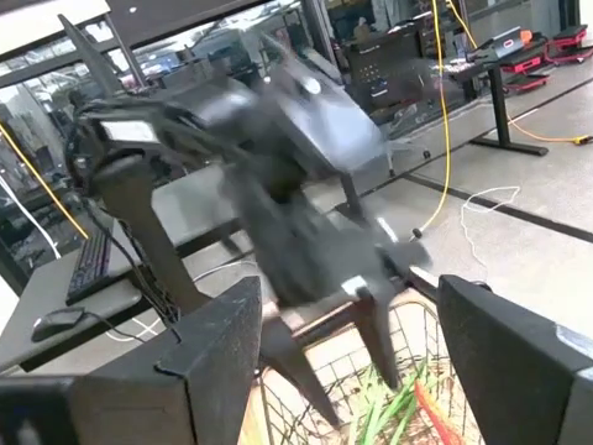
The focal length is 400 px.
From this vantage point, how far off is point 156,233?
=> 54.7 cm from the camera.
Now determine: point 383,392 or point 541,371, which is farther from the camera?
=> Point 383,392 is more distant.
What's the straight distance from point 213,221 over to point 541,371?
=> 96.5 cm or so.
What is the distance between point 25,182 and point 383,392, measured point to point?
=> roughly 357.7 cm
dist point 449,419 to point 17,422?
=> 53.2 cm
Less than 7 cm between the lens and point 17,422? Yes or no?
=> yes
